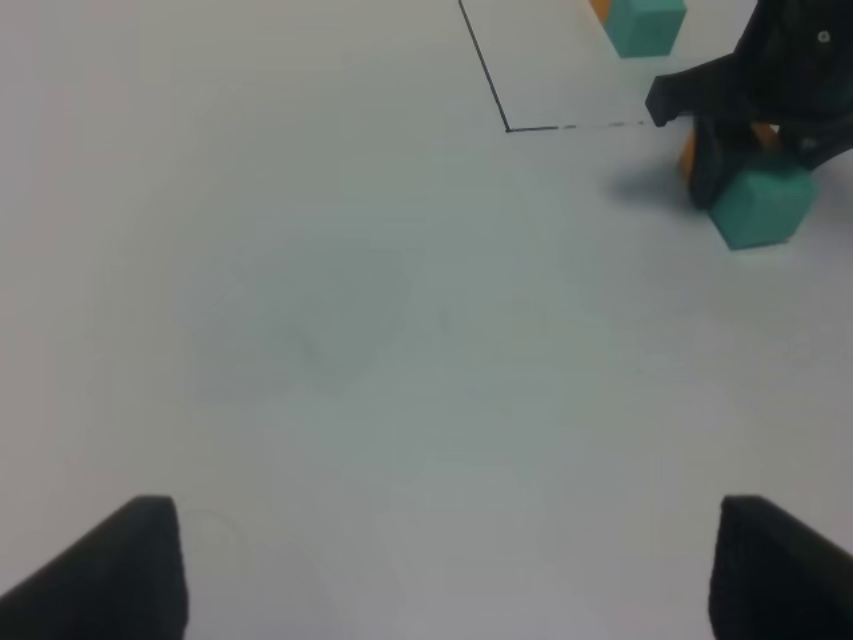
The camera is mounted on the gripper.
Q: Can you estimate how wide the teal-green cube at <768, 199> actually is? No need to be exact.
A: Approximately 2 in.
